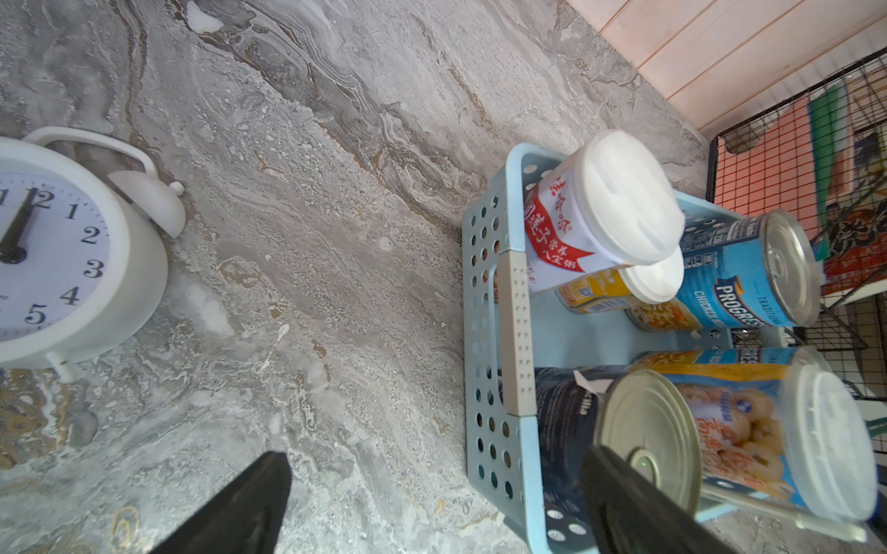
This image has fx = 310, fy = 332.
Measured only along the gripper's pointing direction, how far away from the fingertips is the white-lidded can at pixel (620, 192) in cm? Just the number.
8.4
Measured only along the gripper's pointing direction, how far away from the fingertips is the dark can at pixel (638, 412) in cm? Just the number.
4.1
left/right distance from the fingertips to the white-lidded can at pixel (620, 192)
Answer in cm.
8.6 right
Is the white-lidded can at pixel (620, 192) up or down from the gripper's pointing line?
up
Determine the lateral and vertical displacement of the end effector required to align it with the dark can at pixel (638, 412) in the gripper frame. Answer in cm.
9.4 right and 2.8 down
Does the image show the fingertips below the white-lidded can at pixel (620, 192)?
yes
